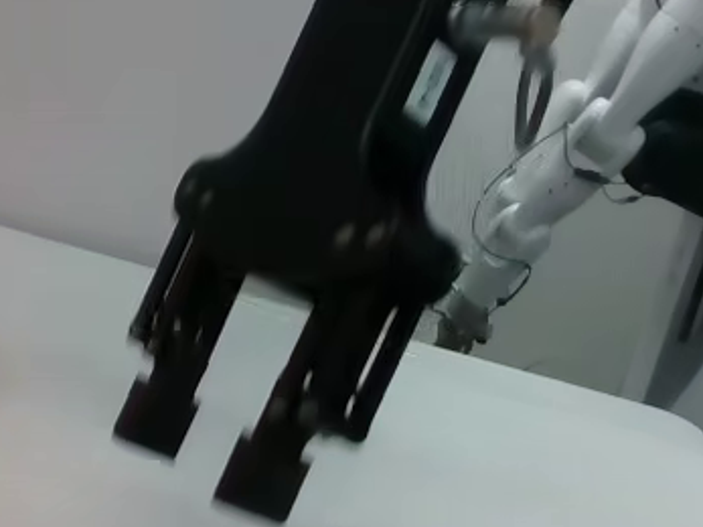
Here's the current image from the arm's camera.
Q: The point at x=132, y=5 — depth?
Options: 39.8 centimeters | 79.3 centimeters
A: 79.3 centimeters
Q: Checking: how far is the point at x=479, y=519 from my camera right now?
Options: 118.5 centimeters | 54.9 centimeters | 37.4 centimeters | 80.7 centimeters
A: 54.9 centimeters
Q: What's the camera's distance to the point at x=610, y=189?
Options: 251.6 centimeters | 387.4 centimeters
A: 251.6 centimeters
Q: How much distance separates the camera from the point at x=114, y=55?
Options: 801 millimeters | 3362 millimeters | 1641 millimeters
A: 801 millimeters
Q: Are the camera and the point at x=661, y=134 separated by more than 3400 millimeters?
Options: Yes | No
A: No
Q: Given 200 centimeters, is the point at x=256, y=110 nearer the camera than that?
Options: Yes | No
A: Yes
